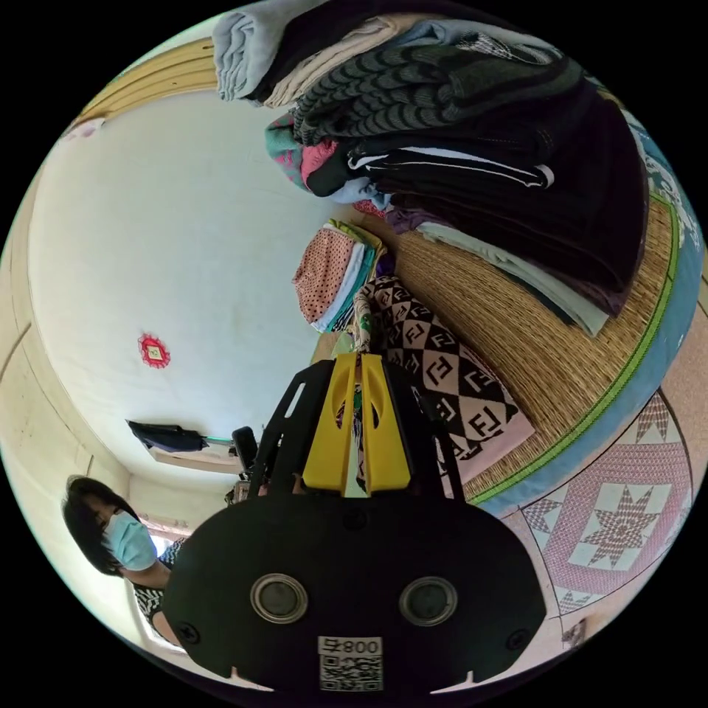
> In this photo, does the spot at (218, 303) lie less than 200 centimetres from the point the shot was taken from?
Yes
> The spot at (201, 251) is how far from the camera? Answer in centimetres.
90.0 centimetres
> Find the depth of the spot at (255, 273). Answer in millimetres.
1104 millimetres
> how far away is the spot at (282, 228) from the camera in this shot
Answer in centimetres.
97.3 centimetres
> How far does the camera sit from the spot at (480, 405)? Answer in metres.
0.213 metres
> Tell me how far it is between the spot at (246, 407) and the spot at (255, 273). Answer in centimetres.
144.4 centimetres
